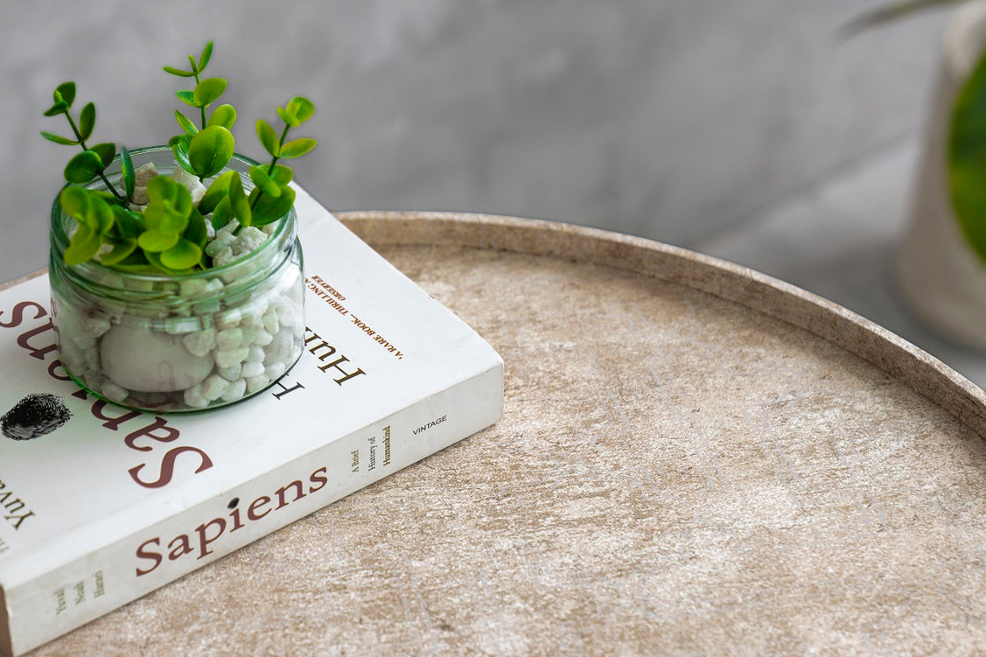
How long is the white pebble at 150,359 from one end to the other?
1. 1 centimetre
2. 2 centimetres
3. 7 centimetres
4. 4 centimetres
4
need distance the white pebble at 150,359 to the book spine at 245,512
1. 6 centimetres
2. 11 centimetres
1
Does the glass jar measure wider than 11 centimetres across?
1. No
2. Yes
1
